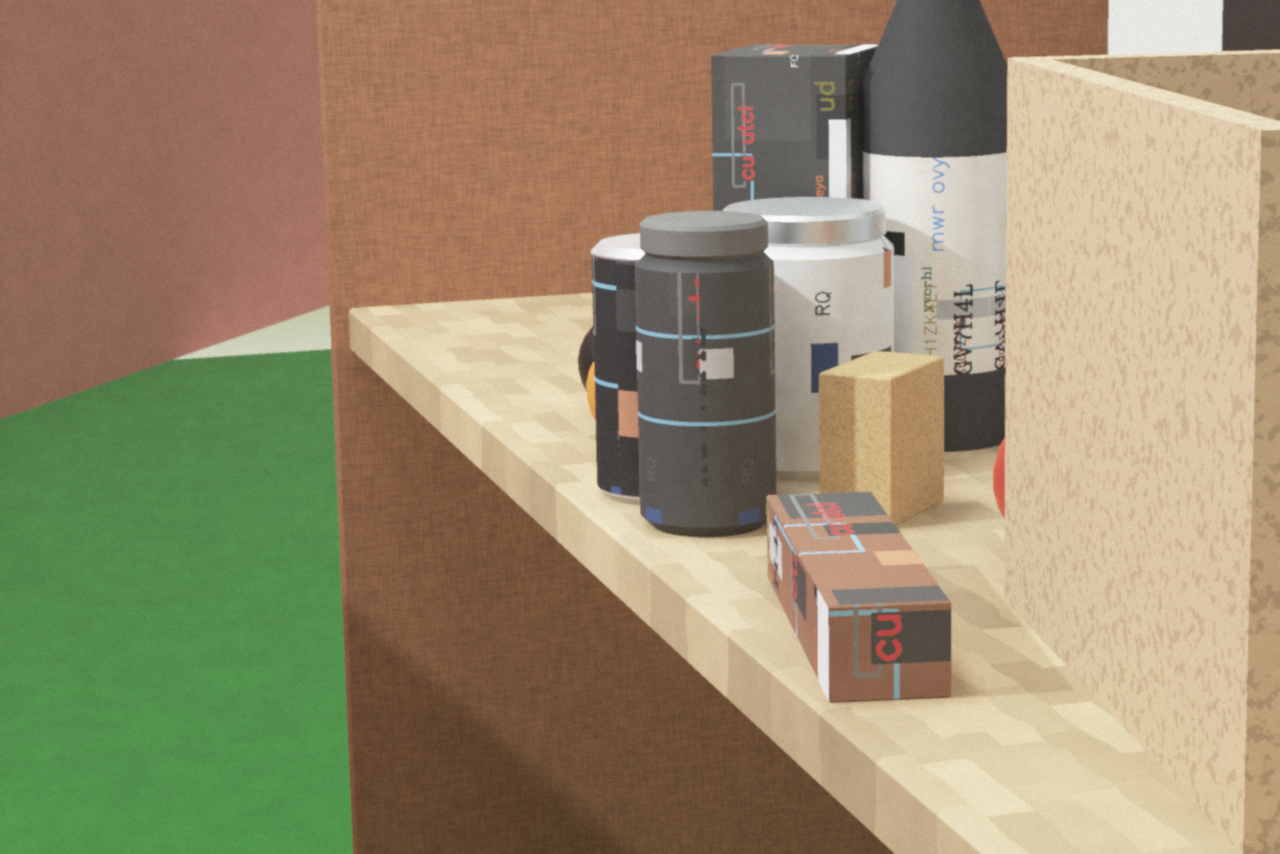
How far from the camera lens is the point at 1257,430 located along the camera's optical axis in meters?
0.82

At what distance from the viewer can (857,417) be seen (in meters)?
1.25

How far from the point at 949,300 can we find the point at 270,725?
6.685ft

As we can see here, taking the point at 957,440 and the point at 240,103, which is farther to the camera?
the point at 240,103

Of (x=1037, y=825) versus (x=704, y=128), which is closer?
(x=1037, y=825)

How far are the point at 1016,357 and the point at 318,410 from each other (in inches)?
163.57

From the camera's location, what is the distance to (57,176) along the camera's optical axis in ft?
17.40

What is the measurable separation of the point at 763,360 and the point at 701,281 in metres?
0.05

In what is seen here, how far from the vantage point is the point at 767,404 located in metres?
1.25

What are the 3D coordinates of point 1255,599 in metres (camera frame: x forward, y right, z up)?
(0.829, 0.183, -0.051)

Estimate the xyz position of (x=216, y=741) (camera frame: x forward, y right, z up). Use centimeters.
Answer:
(324.8, -49.4, -36.7)

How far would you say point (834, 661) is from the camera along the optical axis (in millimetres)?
1000

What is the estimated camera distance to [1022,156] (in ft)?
3.53

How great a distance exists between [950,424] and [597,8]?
60.7 centimetres

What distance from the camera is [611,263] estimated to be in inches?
50.91

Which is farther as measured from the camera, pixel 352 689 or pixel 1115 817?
pixel 352 689

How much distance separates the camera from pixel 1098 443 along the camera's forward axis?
98.6cm
